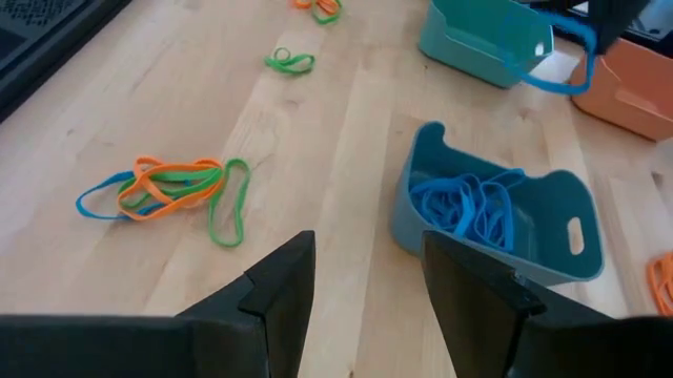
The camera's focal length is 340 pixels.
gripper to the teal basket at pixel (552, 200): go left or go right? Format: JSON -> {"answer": "right"}
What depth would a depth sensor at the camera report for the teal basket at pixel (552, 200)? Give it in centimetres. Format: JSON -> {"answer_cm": 29.7}
